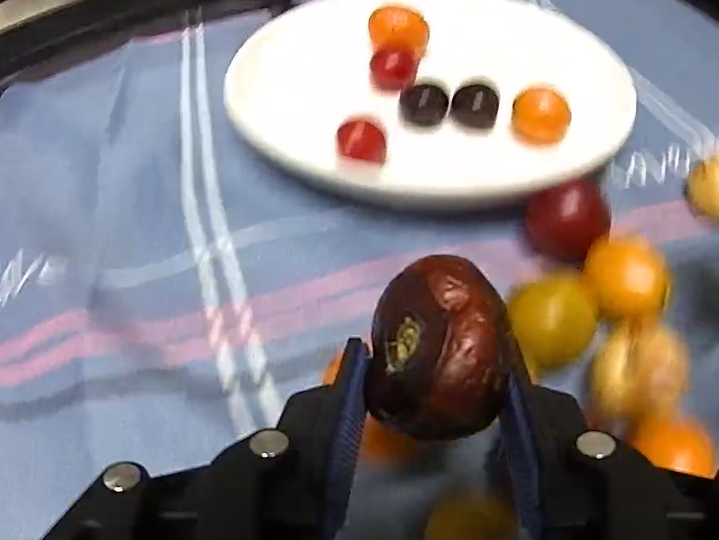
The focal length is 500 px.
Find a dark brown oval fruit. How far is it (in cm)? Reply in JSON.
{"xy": [440, 329], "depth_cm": 11.1}
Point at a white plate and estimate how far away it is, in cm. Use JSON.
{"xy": [301, 77], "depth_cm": 31.5}
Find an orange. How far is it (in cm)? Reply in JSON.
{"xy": [629, 274], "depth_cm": 18.7}
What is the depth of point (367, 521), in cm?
14.6
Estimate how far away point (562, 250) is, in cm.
21.5
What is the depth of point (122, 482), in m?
0.06
